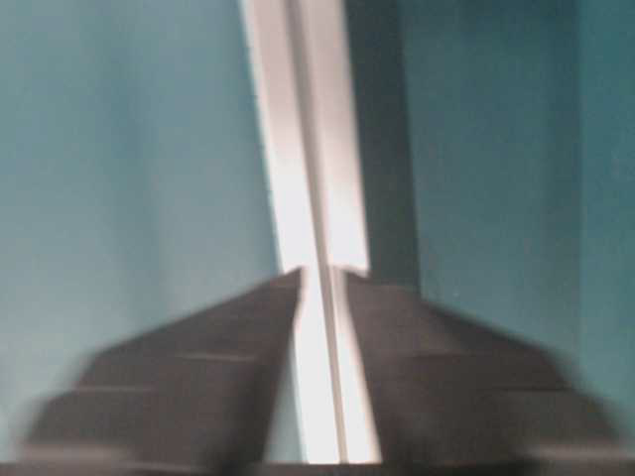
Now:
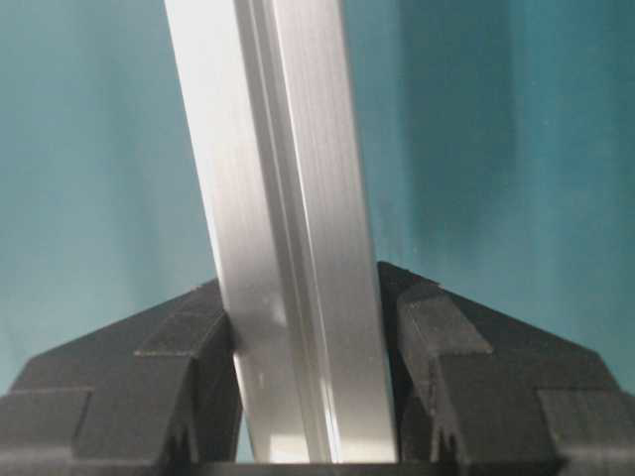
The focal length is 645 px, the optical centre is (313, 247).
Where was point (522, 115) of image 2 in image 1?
[592, 159]
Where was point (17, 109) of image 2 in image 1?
[15, 109]
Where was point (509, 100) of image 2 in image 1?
[579, 141]
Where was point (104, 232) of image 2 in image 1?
[104, 253]
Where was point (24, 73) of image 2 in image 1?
[25, 69]
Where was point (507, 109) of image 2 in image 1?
[575, 151]
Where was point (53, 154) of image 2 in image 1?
[52, 162]
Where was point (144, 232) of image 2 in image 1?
[149, 256]
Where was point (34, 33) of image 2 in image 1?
[40, 24]
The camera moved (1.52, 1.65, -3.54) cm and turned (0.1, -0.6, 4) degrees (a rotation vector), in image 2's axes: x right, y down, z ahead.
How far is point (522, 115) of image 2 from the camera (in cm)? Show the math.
Match in image 1: (592, 159)
Lens distortion: small
Without the rotation = (592, 159) rotated by (-0.1, 0.6, -4) degrees = (593, 140)
Disparity in x = 593 - 522 = 71 px
Pixels from centre = 593 - 313 = 280 px
Depth = (focal length × move right - pixels from centre × move ahead) / disparity = (645 × 1.52 - 280 × (-3.54)) / 71 = (980.4 - (-991.2)) / 71 = 1971.6 / 71 = 27.8 cm
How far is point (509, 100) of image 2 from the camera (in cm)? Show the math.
Match in image 1: (579, 141)
Lens distortion: small
Without the rotation = (579, 141) rotated by (-0.1, 0.6, -4) degrees = (579, 123)
Disparity in x = 579 - 509 = 70 px
Pixels from centre = 579 - 313 = 266 px
Depth = (focal length × move right - pixels from centre × move ahead) / disparity = (645 × 1.52 - 266 × (-3.54)) / 70 = (980.4 - (-941.64)) / 70 = 1922.04 / 70 = 27.5 cm
